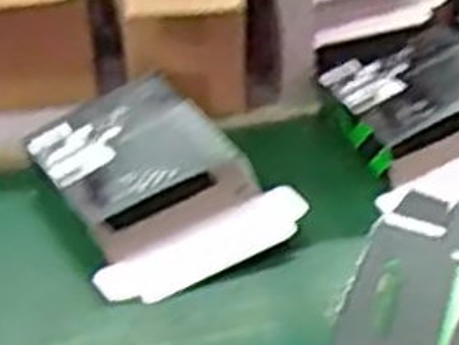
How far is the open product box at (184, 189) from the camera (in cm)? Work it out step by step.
Endpoints: (97, 291), (295, 190)
Real size ≈ 20.9 cm
Apparent size = √((295 − 97)² + (291 − 190)²) = 222 px
Focal length ≈ 1040 px
Depth = focal length × real size ÷ apparent size = 1040 × 20.9 ÷ 222 = 97.9 cm
